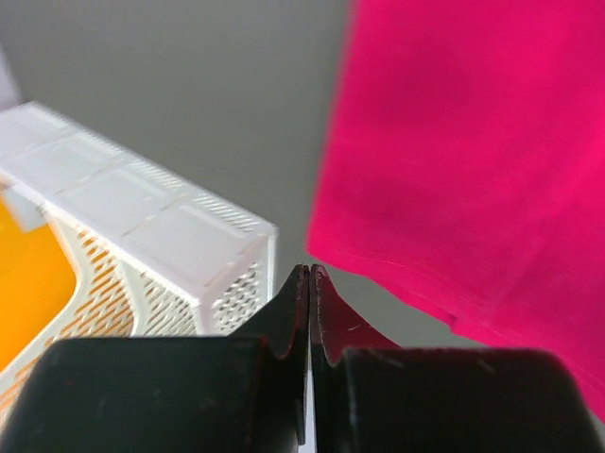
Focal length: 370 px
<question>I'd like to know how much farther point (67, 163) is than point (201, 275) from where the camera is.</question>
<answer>Approximately 7.6cm.</answer>
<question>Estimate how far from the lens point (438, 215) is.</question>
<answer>Approximately 19.6cm.</answer>
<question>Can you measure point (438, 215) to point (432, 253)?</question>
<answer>My estimate is 2.7cm.</answer>
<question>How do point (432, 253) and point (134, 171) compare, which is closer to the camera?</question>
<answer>It's point (432, 253).</answer>
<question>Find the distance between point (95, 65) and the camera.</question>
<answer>The camera is 30.3cm from point (95, 65).</answer>
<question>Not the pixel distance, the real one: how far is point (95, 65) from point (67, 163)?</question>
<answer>Close to 8.9cm.</answer>
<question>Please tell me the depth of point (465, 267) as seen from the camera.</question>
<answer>20.5cm, roughly.</answer>
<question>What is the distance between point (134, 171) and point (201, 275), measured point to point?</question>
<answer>Around 13.9cm.</answer>
